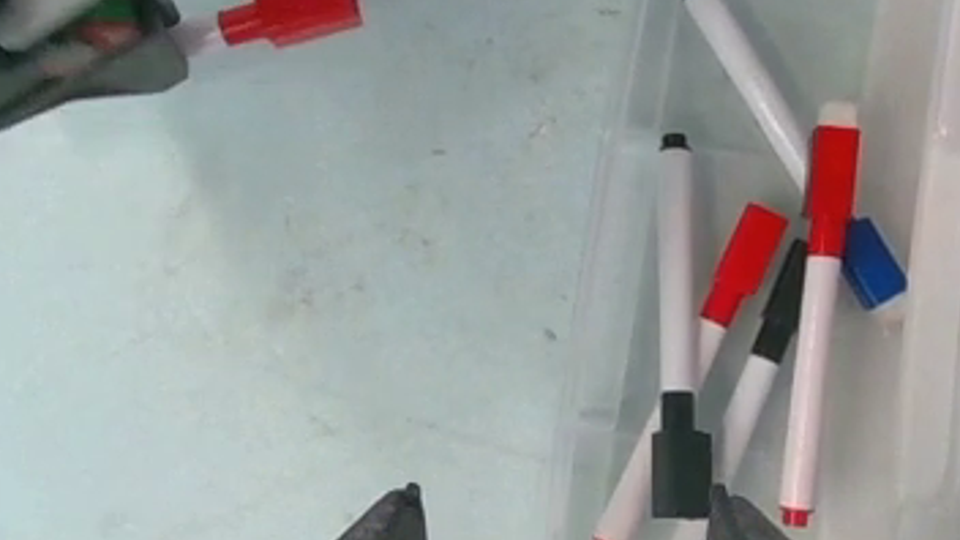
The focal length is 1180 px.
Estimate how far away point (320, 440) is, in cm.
33.3
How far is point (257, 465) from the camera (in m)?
0.333
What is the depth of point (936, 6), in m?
0.336
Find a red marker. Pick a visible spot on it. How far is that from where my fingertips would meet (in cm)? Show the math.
Where the fingertips would meet: at (564, 516), depth ≈ 14.9 cm
Red marker: at (835, 143), depth ≈ 30.5 cm
Ahead = object depth - fingertip depth = 30.5 - 14.9 = 15.6 cm
Right of the fingertips ≈ 6.9 cm
Down from the fingertips ≈ -7.9 cm
Distance = √(ahead² + right² + down²) = √(15.6² + 6.9² + (-7.9)²) = 18.8 cm
